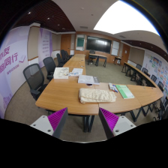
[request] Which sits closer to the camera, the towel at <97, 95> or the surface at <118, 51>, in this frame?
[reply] The towel at <97, 95>
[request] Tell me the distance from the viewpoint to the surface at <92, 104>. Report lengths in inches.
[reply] 22.1 inches
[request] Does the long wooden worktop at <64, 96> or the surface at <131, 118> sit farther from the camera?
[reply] The surface at <131, 118>
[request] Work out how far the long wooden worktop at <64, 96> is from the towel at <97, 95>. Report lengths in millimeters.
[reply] 331 millimeters
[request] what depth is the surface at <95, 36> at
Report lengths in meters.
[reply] 4.683 meters
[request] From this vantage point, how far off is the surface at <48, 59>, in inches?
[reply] 59.2 inches
